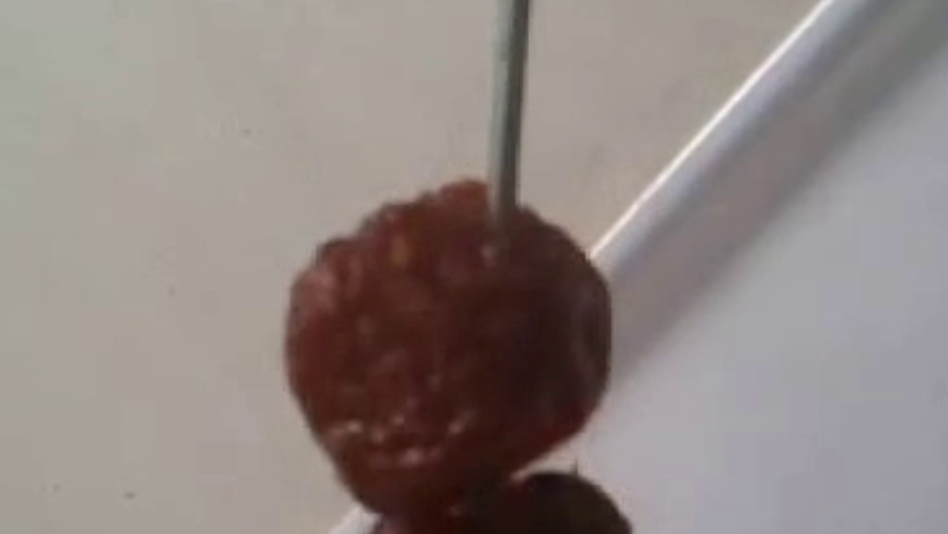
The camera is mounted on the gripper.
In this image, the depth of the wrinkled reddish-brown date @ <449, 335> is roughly 101 mm.
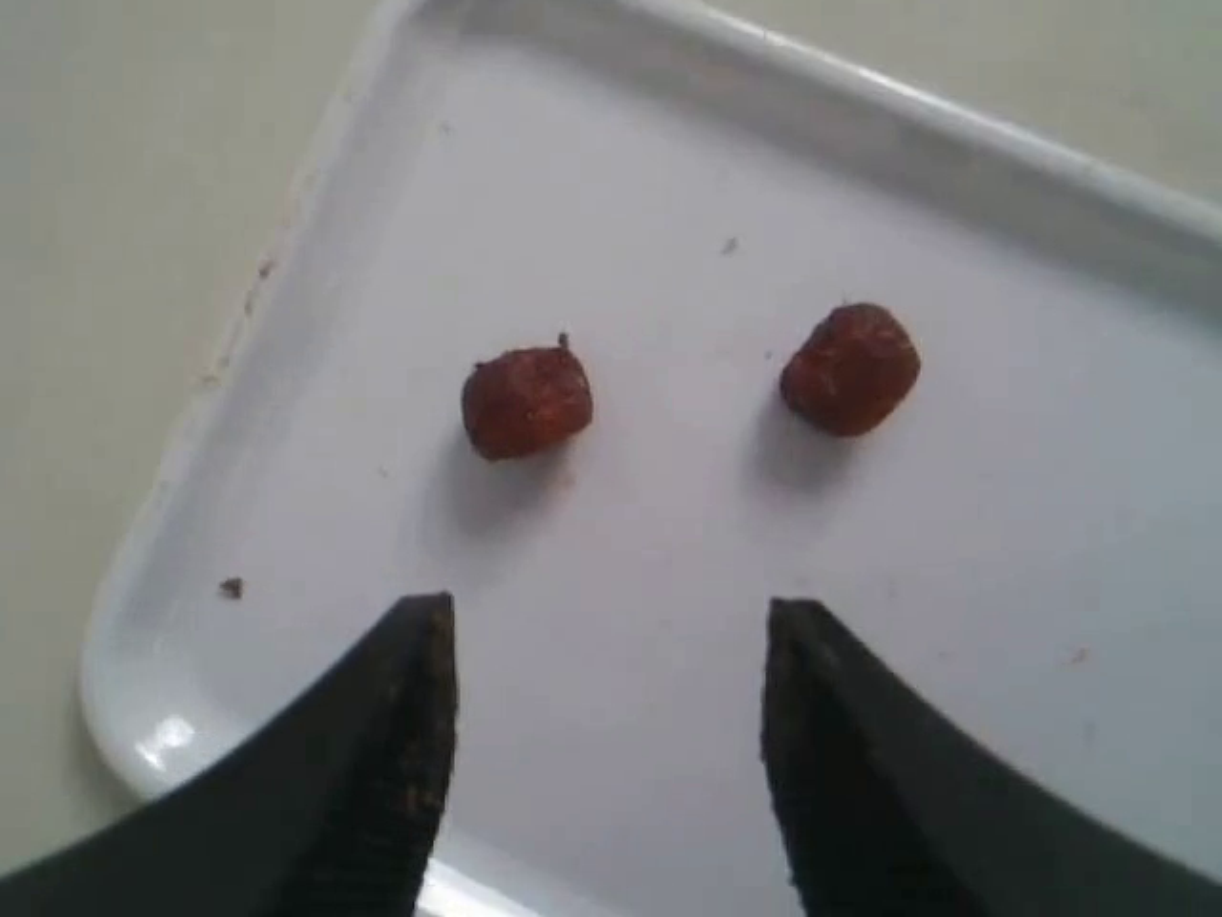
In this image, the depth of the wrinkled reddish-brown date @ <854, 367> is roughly 174 mm.
